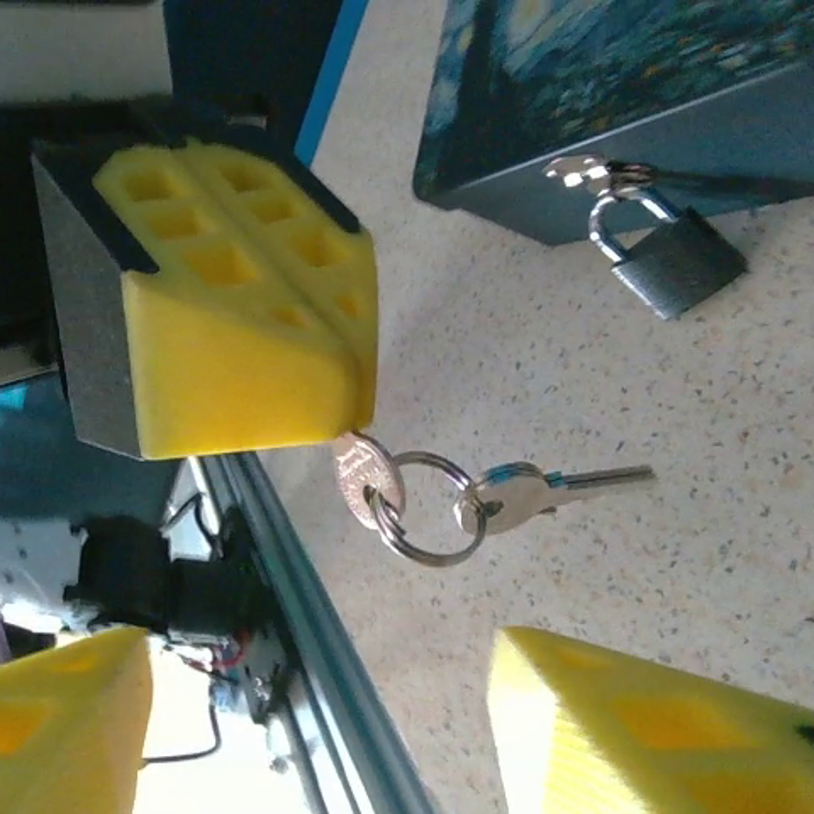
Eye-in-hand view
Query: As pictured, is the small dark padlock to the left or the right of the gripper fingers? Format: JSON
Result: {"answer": "right"}
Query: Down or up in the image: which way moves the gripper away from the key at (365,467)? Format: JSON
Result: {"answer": "down"}
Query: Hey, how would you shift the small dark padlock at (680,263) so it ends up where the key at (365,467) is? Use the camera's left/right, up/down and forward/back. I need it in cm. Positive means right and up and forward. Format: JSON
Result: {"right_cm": -11.5, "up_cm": -5.9, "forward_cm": -11.1}
